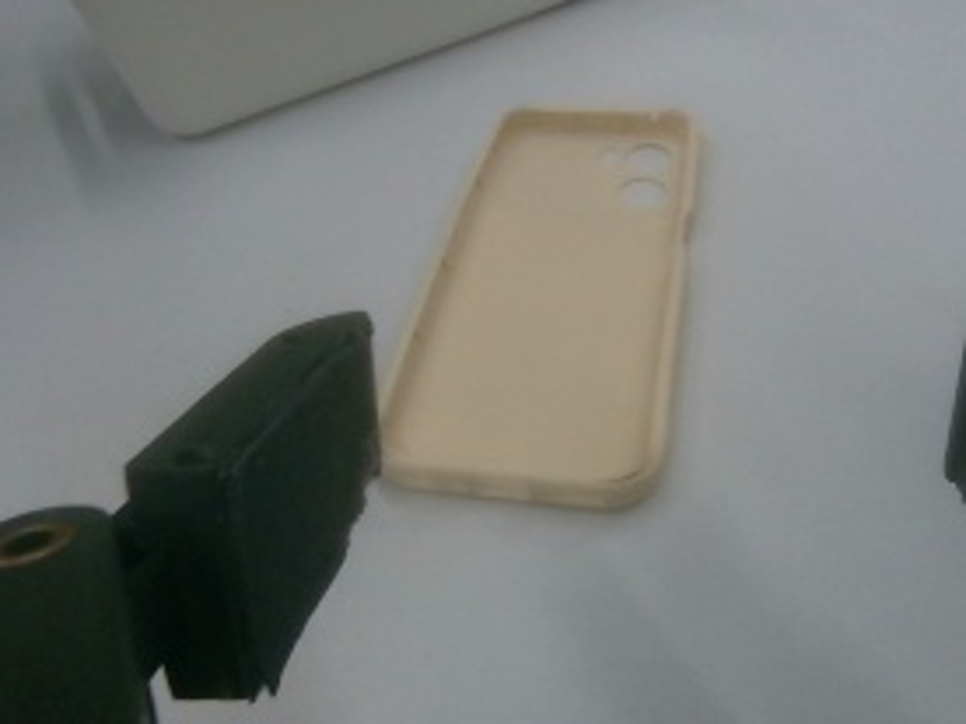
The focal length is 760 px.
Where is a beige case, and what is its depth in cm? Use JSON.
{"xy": [530, 382], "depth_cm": 22.6}
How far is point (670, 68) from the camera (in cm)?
33.8
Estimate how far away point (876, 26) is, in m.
0.352
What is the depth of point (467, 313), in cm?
24.6
